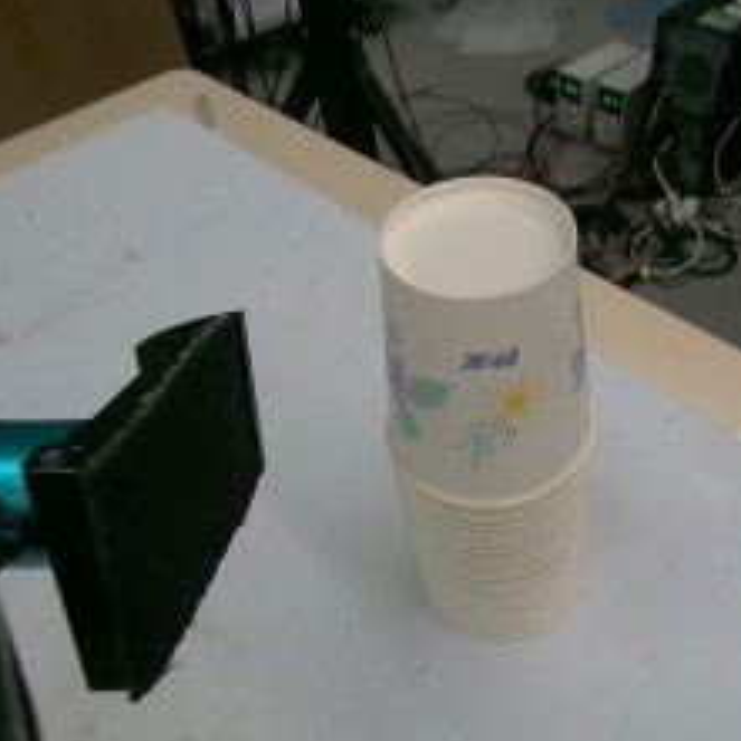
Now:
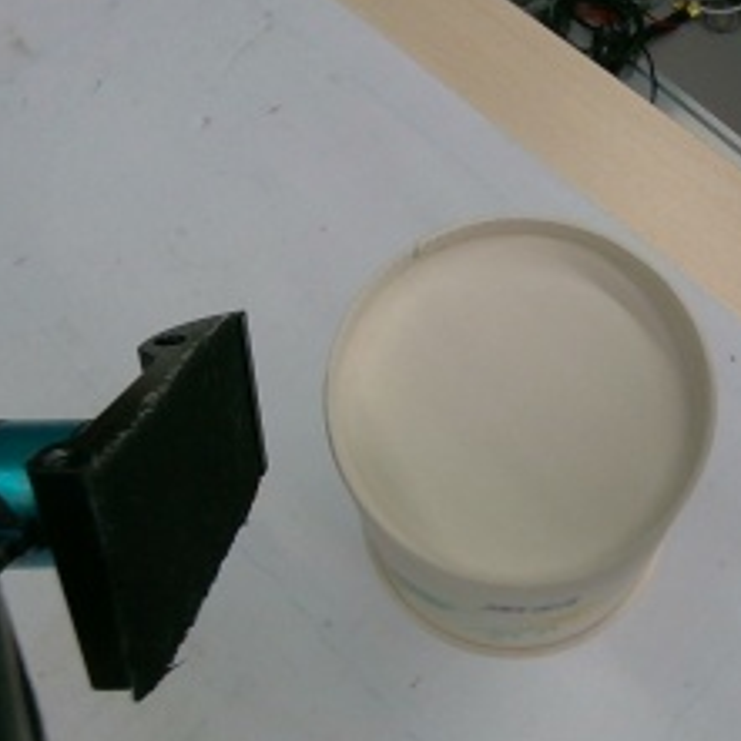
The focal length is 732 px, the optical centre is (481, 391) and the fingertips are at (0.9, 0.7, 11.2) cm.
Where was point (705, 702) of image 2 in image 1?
[670, 672]
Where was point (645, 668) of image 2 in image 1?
[616, 647]
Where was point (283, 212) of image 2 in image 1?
[319, 345]
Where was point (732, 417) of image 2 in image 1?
[667, 457]
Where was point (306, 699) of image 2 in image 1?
[329, 685]
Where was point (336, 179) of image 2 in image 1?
[359, 322]
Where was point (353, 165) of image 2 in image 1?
[371, 313]
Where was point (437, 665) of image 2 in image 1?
[441, 654]
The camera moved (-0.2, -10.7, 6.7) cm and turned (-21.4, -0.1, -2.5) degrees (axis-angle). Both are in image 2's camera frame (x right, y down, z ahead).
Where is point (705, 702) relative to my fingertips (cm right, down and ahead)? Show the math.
In image 1: (670, 672)
Lens distortion: small
Corrected for the turn = (670, 672) rotated by (21.4, 0.1, 2.5) degrees = (653, 393)
Disparity in y = 393 - 702 = -309 px
Pixels from centre = 393 - 391 = 2 px
Depth = (focal length * move down - pixels from centre * move ahead) / disparity = (732 * (-10.7) - 2 * 6.7) / (-309) = (-7832.4 - 13.4) / (-309) = -7845.8 / (-309) = 25.4 cm
Right of the camera = (x - centre x) * depth / focal length = (705 - 481) * 25.4 / 732 = 7.8 cm
Down from the camera = (y - centre y) * depth / focal length = (702 - 391) * 25.4 / 732 = 10.8 cm
Offset = (right, down, depth) - fingertips = (7.8, 10.8, 25.4) - (0.9, 0.7, 11.2) = (6.9, 10.1, 14.2) cm
Would the fingertips close on that exact spot? no
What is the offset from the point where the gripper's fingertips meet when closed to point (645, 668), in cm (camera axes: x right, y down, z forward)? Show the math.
In image 1: (616, 647)
Lens distortion: small
Corrected for the turn = (616, 647) rotated by (21.4, 0.1, 2.5) degrees = (605, 369)
Disparity in y = 369 - 668 = -299 px
Pixels from centre = 369 - 391 = -22 px
Depth = (focal length * move down - pixels from centre * move ahead) / disparity = (732 * (-10.7) - (-22) * 6.7) / (-299) = (-7832.4 - (-147.4)) / (-299) = -7685 / (-299) = 25.7 cm
Right of the camera = (x - centre x) * depth / focal length = (645 - 481) * 25.7 / 732 = 5.8 cm
Down from the camera = (y - centre y) * depth / focal length = (668 - 391) * 25.7 / 732 = 9.7 cm
Offset = (right, down, depth) - fingertips = (5.8, 9.7, 25.7) - (0.9, 0.7, 11.2) = (4.9, 9.0, 14.5) cm
Would the fingertips close on that exact spot? no
